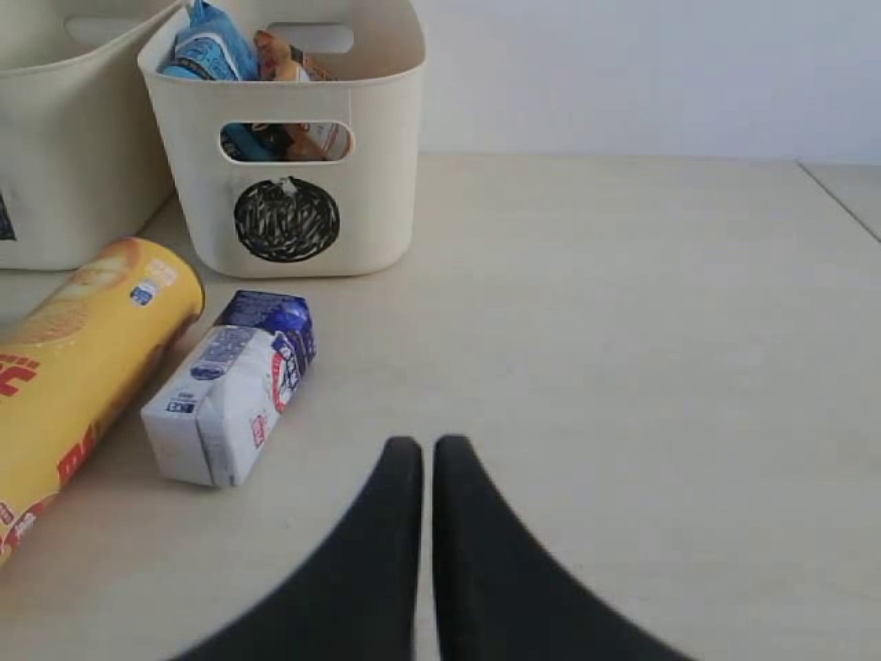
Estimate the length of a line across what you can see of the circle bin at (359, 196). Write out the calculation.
Physical span ~ 15.8 cm
Edge pixels: (163, 139), (417, 139)
Span in the image = 417 - 163 = 254 px
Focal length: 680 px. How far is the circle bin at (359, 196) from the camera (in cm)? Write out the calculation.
Distance = focal length * physical span / span in the image = 680 * 15.8 / 254 = 42.3 cm
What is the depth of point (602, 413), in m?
0.38
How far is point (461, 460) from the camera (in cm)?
10.6
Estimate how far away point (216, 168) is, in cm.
42.0
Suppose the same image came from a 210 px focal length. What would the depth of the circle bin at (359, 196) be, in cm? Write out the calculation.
Distance = focal length * physical span / span in the image = 210 * 15.8 / 254 = 13.1 cm
